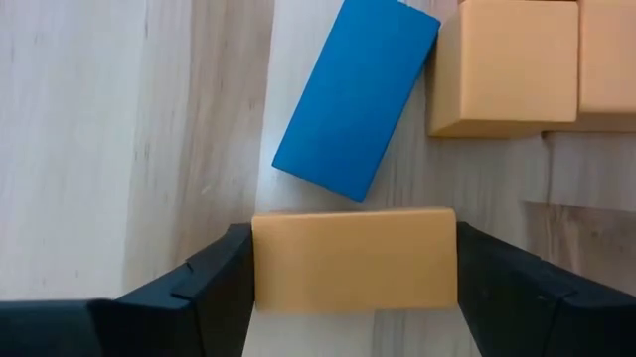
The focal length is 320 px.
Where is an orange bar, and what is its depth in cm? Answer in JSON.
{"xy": [354, 259], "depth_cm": 9.3}
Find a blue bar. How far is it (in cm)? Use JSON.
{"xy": [355, 97], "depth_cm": 9.4}
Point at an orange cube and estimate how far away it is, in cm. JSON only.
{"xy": [502, 64], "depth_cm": 7.8}
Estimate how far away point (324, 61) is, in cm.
9.3
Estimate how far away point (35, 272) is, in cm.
11.4
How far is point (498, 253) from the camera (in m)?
0.079
